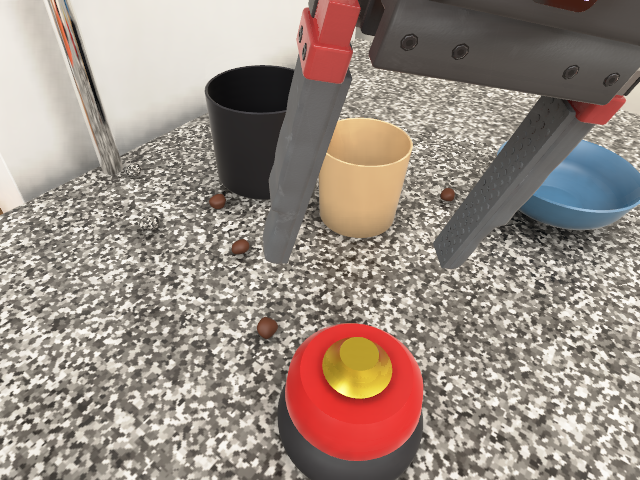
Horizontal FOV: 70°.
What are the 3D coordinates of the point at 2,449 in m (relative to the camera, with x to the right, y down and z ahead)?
(-0.214, 0.141, 0.307)

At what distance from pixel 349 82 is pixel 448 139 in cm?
53.0

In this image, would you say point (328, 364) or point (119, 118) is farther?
point (119, 118)

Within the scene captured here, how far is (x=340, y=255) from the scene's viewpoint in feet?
1.49

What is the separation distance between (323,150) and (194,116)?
587mm

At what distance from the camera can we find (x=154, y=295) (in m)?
0.41

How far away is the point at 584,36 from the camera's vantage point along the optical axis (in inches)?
4.88

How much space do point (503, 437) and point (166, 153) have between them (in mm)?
486

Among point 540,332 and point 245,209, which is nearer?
point 540,332

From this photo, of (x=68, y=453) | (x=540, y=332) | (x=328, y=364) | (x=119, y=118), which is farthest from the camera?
(x=119, y=118)

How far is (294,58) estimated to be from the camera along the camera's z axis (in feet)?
2.73

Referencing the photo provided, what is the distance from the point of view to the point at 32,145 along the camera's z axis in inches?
20.16

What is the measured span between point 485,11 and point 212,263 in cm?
36.7

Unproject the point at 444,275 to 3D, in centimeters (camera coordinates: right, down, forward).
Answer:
(12.0, 3.4, 44.0)

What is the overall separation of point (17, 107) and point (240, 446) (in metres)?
0.42

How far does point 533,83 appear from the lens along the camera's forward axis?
5.29 inches

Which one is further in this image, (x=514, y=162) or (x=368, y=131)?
(x=368, y=131)

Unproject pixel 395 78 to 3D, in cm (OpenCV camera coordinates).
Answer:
(12.9, -27.5, 77.9)

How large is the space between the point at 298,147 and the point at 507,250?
374 millimetres

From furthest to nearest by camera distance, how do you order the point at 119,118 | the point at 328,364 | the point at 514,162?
the point at 119,118 > the point at 328,364 > the point at 514,162

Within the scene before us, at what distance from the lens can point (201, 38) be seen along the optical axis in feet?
2.10

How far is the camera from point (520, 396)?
0.35m

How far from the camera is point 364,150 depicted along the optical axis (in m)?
0.50
